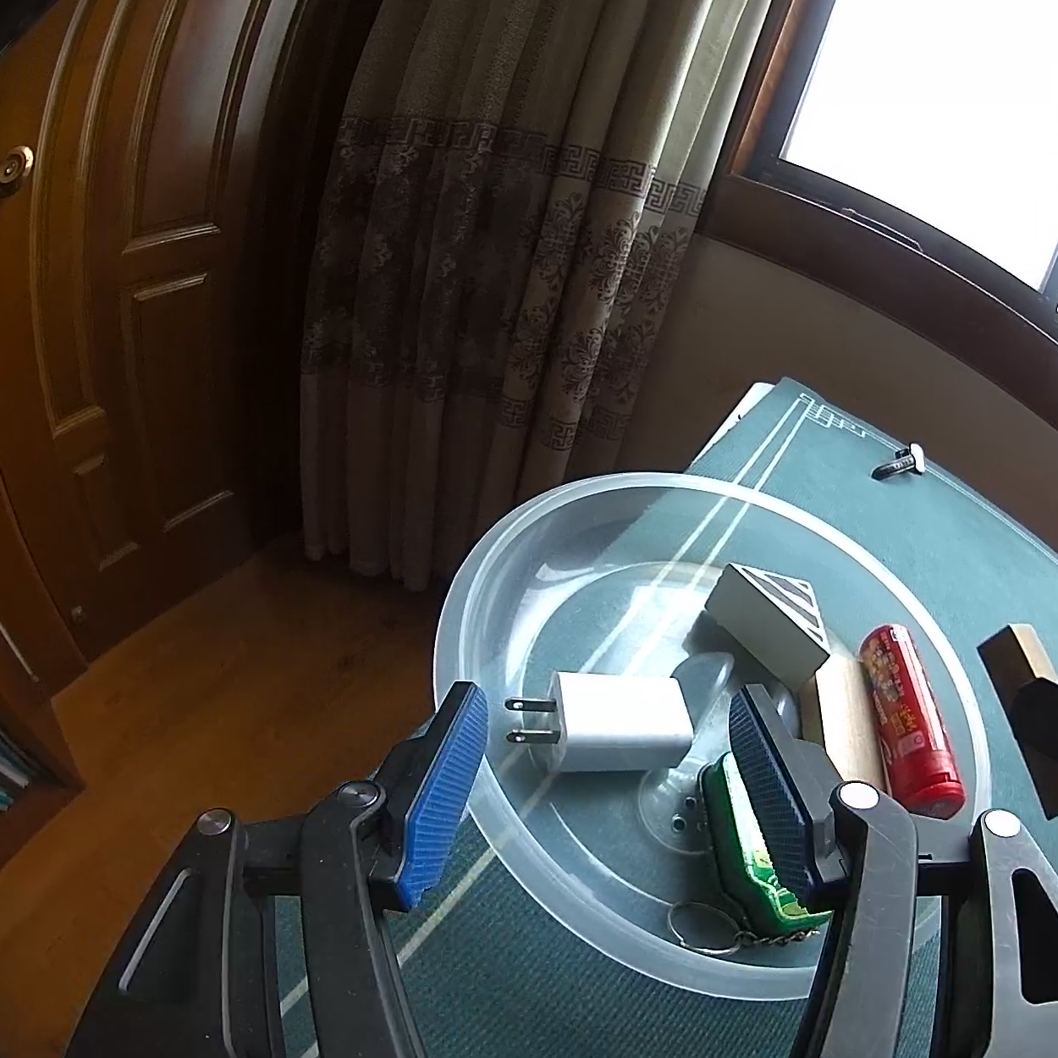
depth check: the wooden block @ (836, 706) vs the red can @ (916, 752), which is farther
wooden block

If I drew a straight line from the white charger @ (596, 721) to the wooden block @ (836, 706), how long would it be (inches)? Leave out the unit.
4.1

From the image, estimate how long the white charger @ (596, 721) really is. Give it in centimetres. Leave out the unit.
5.5

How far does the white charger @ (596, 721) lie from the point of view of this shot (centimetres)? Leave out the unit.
15.1

